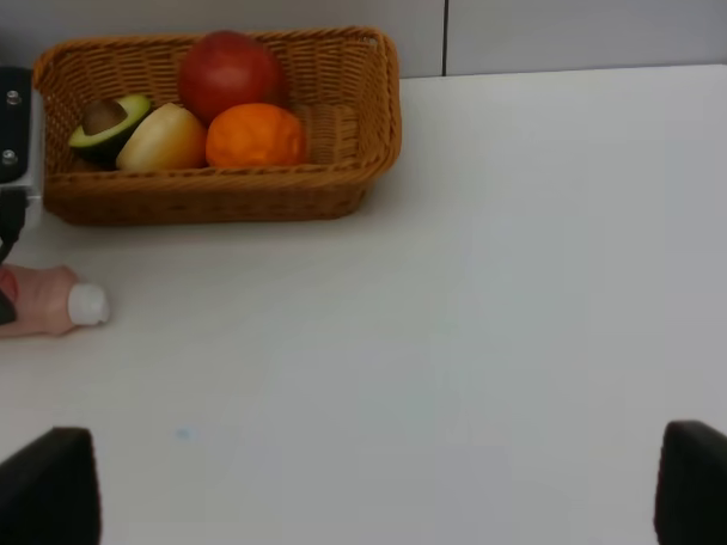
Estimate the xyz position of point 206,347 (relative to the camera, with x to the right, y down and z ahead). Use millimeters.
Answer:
(-100, 48, 457)

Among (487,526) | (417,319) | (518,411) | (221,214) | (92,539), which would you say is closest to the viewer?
(92,539)

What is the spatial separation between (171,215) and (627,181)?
33.9cm

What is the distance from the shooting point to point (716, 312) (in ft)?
1.492

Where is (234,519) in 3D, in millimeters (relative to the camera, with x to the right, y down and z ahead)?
(-67, 128, 375)

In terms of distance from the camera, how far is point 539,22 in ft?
2.065

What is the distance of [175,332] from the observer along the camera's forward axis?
0.466m

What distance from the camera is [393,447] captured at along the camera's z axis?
1.311ft

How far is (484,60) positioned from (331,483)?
0.424 metres

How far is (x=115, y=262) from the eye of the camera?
51.6 centimetres

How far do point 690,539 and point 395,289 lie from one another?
1.232 feet

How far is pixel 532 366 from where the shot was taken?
43.4cm

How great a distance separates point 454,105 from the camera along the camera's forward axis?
24.92 inches

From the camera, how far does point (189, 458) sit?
40.2 cm

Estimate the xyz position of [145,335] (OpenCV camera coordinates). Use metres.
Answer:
(-0.141, 0.041, 0.467)

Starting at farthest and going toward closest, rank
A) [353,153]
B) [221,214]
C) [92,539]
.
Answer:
1. [353,153]
2. [221,214]
3. [92,539]

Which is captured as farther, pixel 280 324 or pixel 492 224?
pixel 492 224

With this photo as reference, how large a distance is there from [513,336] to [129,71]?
0.393 metres

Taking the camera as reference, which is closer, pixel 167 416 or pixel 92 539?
pixel 92 539

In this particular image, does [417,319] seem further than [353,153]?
No

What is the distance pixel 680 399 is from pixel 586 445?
64 mm

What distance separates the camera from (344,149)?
593 mm

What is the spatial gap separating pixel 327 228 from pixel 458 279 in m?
0.107
